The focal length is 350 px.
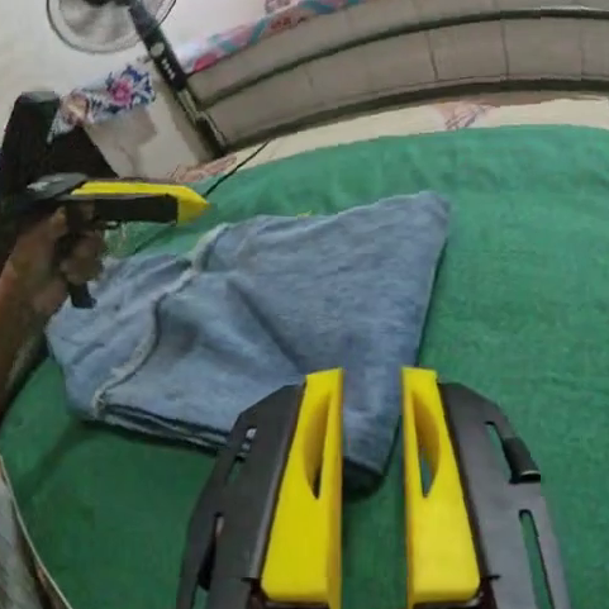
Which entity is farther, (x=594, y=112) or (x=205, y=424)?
(x=594, y=112)

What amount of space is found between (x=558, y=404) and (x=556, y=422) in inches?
0.52

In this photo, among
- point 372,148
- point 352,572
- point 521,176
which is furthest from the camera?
point 372,148

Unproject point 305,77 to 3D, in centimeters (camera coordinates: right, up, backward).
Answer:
(-3.4, 93.0, -134.1)

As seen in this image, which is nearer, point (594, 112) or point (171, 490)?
point (171, 490)

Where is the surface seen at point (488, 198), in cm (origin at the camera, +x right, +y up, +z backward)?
(20.2, 13.0, -36.6)

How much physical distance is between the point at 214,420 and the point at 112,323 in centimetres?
30.5

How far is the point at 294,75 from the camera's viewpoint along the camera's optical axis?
1.35 metres

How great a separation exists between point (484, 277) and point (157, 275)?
0.43m

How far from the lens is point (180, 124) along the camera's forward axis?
1720 millimetres

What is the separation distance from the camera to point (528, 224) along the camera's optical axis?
31.0 cm

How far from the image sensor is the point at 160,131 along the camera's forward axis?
1638 millimetres

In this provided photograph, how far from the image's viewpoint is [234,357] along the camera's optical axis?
32.7 centimetres

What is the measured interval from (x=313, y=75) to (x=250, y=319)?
1352 mm

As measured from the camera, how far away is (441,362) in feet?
0.81

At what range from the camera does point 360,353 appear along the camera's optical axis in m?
0.26

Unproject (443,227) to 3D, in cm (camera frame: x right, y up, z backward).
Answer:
(13.8, 8.3, -34.3)

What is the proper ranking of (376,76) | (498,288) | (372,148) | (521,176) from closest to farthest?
(498,288)
(521,176)
(372,148)
(376,76)

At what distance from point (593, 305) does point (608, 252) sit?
2.86 inches

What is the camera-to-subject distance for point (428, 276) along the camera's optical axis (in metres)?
0.30

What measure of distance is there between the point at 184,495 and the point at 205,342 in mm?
153

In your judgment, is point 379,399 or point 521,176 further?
point 521,176

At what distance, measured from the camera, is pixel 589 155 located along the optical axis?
34.5 centimetres
